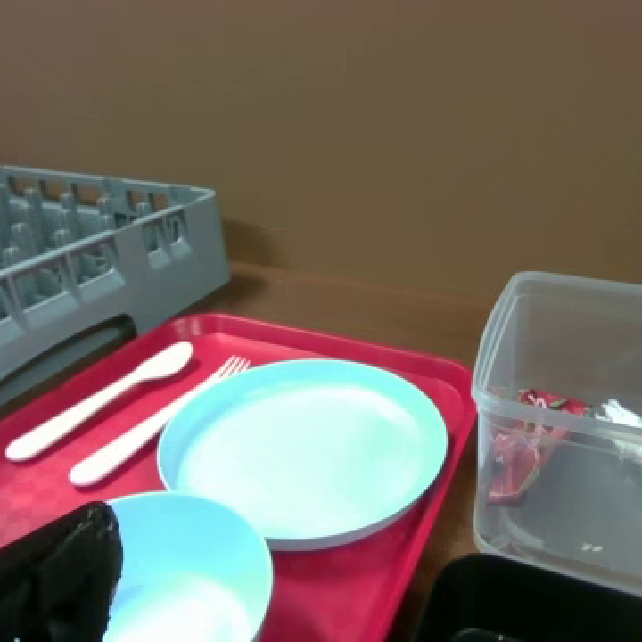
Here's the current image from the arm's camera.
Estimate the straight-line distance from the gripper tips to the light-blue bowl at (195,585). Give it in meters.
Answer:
0.234m
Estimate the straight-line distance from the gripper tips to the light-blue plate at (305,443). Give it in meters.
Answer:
0.312m
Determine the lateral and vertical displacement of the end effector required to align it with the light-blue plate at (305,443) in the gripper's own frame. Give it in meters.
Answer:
left 0.065m; down 0.170m
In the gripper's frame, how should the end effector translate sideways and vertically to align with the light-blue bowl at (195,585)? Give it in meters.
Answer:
left 0.100m; down 0.166m
